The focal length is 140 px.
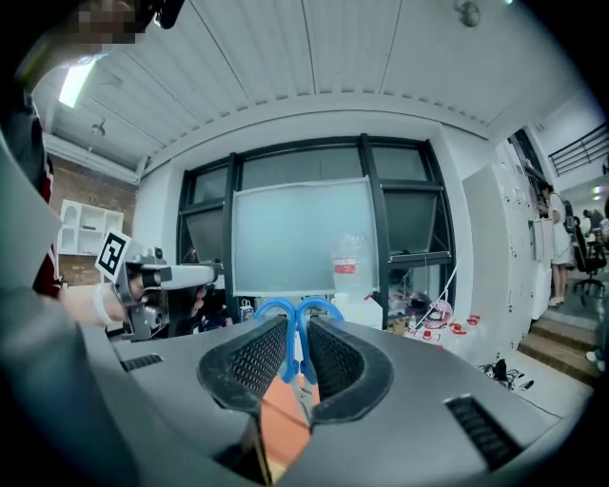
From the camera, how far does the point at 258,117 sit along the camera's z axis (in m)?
1.26

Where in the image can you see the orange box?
(283, 419)

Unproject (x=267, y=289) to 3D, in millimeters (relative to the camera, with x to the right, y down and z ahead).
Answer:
(-383, 498, 1558)

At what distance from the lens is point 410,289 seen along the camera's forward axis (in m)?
1.68

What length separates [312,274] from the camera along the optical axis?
4.958 ft

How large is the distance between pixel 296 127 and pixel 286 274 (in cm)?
166.0

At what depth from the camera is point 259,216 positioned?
1615mm

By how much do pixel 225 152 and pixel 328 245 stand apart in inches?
71.61

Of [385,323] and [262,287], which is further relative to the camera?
[262,287]

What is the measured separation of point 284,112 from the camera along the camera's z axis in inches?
48.30

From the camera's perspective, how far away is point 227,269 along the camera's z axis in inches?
61.28

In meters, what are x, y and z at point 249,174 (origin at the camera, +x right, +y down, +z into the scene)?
(-0.704, -0.960, 1.767)

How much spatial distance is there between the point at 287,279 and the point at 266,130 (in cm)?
170.8

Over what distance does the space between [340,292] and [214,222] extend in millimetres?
1764

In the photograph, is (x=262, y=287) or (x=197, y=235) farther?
(x=197, y=235)

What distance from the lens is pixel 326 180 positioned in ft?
5.04

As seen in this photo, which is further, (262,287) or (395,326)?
(262,287)

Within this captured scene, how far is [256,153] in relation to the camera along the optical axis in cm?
167.0
